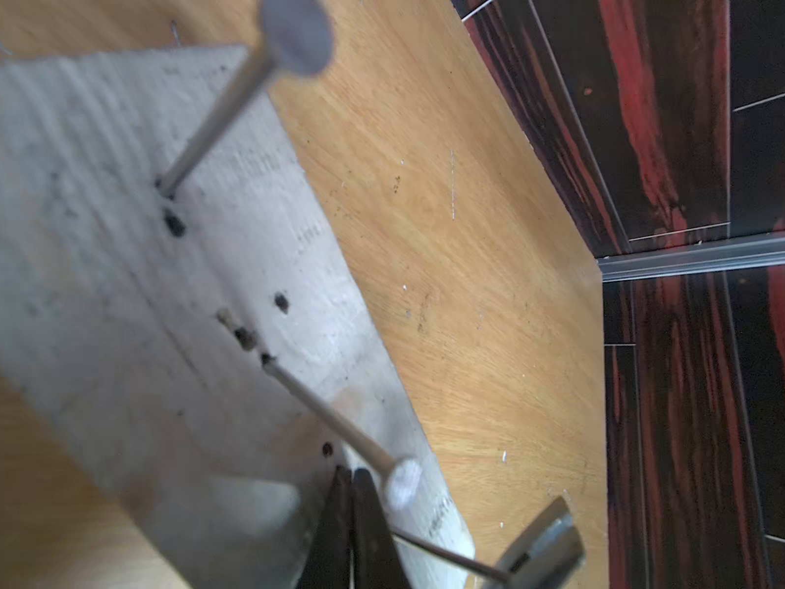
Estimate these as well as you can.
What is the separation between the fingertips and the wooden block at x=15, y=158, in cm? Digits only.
10
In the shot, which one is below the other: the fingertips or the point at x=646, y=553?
the point at x=646, y=553
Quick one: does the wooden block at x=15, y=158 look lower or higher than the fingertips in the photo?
higher
